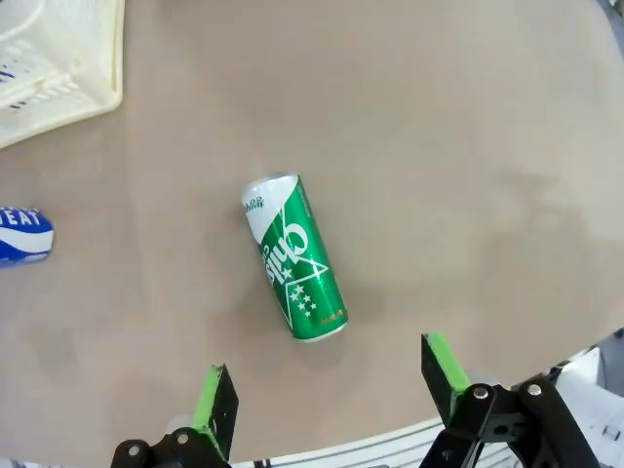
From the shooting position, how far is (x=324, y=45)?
326 millimetres

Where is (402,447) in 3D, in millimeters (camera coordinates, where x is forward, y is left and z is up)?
(512, -137, -322)

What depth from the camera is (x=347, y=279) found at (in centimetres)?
34.4

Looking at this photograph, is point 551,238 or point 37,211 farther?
point 551,238

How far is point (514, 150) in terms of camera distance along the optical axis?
1.242 ft

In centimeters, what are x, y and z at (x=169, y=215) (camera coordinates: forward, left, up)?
(30.9, 14.1, 3.4)

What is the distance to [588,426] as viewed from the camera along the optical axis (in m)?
0.451

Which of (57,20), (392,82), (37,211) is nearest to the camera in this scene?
(57,20)

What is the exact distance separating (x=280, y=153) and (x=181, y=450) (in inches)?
11.18

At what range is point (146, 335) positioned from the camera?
31.0 cm

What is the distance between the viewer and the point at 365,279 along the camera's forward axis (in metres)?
0.348

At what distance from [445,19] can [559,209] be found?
0.949ft

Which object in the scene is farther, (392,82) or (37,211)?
(392,82)

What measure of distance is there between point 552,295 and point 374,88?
13.79 inches

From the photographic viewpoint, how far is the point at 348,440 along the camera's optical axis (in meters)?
0.354

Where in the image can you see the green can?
[293, 255]

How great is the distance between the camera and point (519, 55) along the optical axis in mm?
379

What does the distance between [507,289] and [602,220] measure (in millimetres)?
233
